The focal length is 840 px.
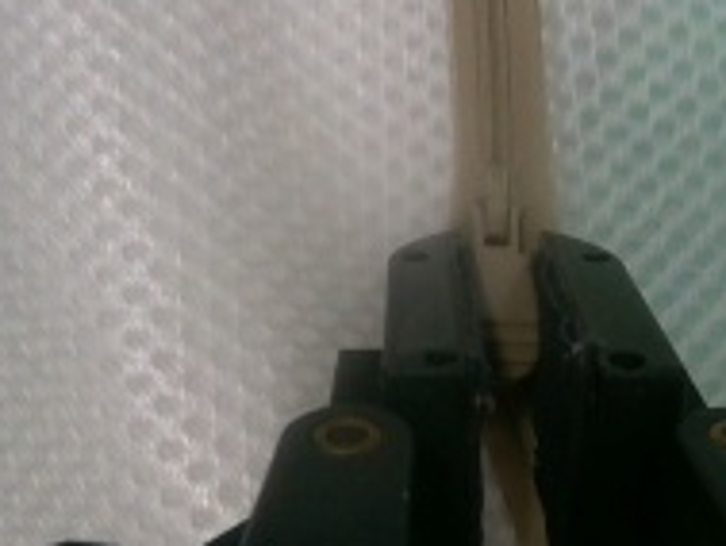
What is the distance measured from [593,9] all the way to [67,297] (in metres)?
0.08

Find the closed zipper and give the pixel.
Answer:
(489,1)

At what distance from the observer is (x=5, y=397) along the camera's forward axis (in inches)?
5.05

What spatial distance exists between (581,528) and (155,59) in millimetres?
88

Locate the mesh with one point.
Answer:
(178, 98)

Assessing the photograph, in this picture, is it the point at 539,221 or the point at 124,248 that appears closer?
the point at 539,221

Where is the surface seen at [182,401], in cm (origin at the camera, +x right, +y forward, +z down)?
(-2.6, 12.3, 1.9)

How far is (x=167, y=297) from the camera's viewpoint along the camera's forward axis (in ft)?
0.40

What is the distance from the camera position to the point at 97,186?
12.4 cm

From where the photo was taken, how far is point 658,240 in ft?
0.39

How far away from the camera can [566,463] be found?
0.251ft

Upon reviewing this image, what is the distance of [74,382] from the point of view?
0.413 ft

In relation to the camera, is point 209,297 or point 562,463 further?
point 209,297

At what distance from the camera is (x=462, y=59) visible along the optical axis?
0.343ft

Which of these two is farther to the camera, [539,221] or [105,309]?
[105,309]

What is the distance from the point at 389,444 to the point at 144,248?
0.07m

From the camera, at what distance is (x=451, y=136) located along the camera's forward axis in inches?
4.15

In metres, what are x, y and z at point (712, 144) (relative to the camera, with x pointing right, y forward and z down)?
(0.052, 0.121, -0.019)

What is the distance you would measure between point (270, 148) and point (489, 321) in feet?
0.16
